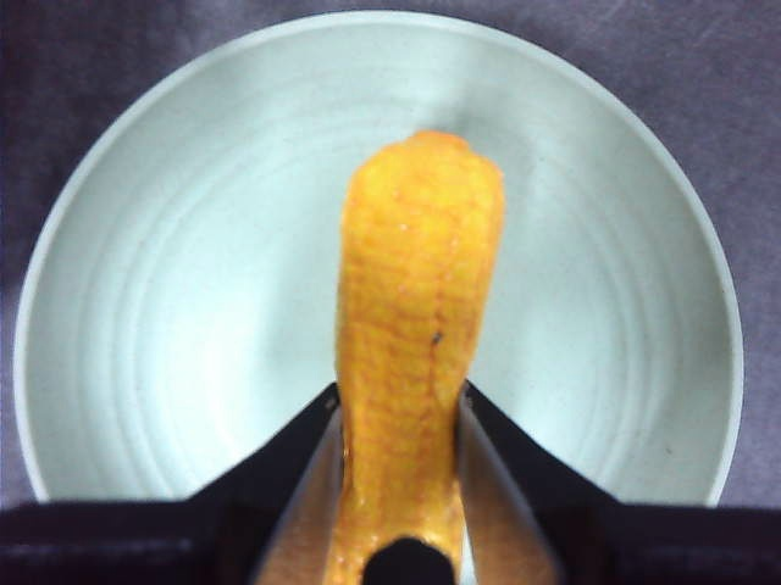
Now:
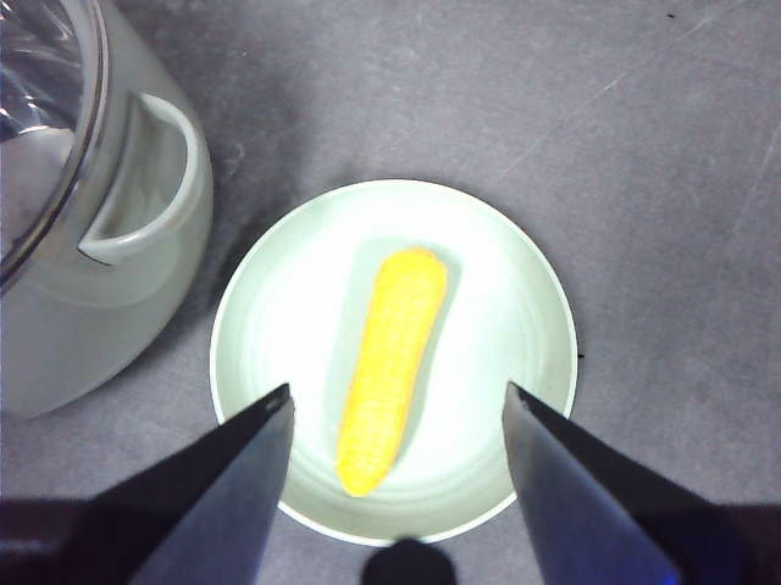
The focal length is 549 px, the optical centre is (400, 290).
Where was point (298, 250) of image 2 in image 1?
[188, 161]
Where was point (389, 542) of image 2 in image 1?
out of view
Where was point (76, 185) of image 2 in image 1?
out of view
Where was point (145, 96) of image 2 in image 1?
out of view
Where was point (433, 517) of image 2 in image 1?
out of view
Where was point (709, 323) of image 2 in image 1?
out of view
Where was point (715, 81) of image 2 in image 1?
out of view
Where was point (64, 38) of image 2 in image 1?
out of view
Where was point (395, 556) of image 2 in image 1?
out of view
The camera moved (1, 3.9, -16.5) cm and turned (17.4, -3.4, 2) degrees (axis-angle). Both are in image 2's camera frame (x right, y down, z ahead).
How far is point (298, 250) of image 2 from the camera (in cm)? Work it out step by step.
Same point in image 1: (188, 161)
Lens distortion: small
Corrected for the turn = (188, 161) rotated by (-17.4, 3.4, -2) degrees = (228, 338)
Parallax in y = 338 − 250 = 88 px
Pixels from centre = 338 − 290 = 48 px
Depth = (focal length × move down − pixels from centre × move ahead) / parallax = (549 × 3.9 − 48 × (-16.5)) / 88 = (2141.1 − (-792)) / 88 = 2933.1 / 88 = 33.3 cm
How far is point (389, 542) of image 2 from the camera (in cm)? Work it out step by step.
Same point in image 1: out of view, so can't triangulate
Depth by eye ≈ 27.8 cm
